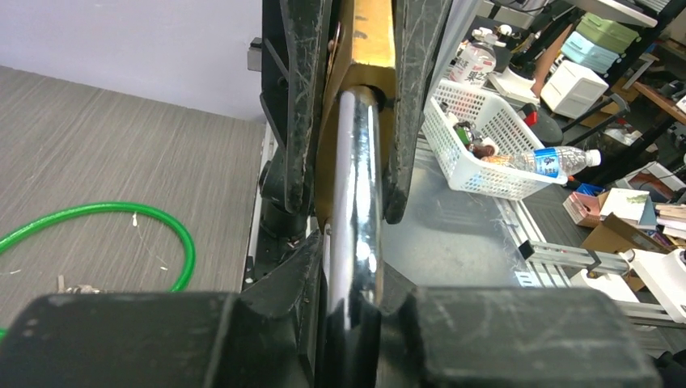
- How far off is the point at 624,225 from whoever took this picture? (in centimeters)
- 197.6cm
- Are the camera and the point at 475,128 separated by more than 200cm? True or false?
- false
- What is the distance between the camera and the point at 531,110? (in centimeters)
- 85.6cm
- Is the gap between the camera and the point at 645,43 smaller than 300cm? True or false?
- false
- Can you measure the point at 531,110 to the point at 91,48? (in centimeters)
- 94.0cm
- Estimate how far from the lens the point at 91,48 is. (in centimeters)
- 60.2cm
